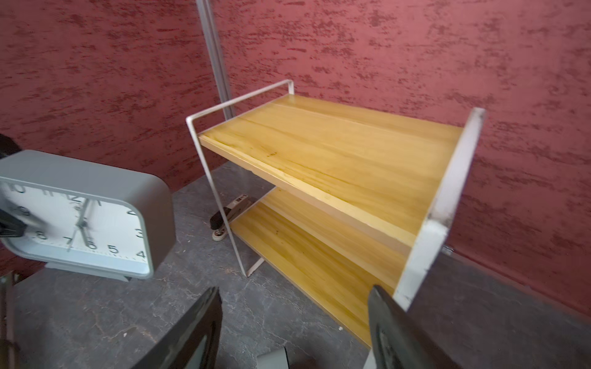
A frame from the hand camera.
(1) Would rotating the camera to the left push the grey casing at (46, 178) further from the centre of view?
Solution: no
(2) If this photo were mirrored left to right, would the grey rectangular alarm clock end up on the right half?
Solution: yes
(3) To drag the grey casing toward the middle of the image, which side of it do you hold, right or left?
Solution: right
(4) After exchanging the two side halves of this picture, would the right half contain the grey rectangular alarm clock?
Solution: yes
